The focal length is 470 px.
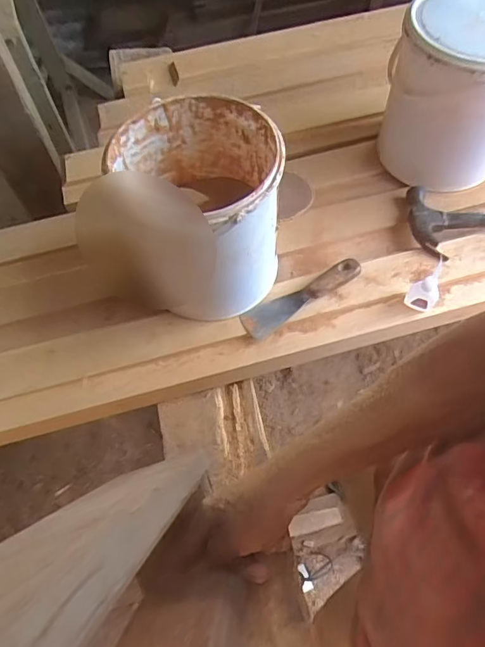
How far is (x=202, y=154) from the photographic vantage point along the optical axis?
0.58m

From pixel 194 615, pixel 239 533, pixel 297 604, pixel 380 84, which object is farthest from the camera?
pixel 380 84

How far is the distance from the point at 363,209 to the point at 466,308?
0.20 m

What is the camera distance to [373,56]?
2.791ft

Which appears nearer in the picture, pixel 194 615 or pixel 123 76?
pixel 194 615

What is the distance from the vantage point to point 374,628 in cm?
46.0

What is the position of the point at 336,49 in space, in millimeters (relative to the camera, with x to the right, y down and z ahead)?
(173, -504, 868)

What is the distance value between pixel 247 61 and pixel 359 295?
0.53 meters

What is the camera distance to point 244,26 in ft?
6.42

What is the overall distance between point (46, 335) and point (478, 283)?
569mm

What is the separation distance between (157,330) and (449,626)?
41.7 cm

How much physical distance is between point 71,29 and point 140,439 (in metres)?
1.88

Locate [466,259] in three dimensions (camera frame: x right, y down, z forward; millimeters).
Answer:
(298, -84, 626)

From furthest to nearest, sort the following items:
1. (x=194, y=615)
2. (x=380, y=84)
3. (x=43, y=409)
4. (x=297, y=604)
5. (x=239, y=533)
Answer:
(x=380, y=84), (x=43, y=409), (x=297, y=604), (x=239, y=533), (x=194, y=615)

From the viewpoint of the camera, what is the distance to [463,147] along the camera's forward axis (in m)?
0.65

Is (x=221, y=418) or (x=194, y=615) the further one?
(x=221, y=418)

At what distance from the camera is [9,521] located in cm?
120.5

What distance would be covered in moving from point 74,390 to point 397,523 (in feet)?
1.28

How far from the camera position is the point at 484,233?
0.64 m

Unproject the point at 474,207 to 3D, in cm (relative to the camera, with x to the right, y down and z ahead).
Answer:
(33.0, -16.4, 67.1)

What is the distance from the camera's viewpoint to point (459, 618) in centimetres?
30.5

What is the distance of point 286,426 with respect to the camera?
1.32 m

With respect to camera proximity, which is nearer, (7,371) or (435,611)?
(435,611)
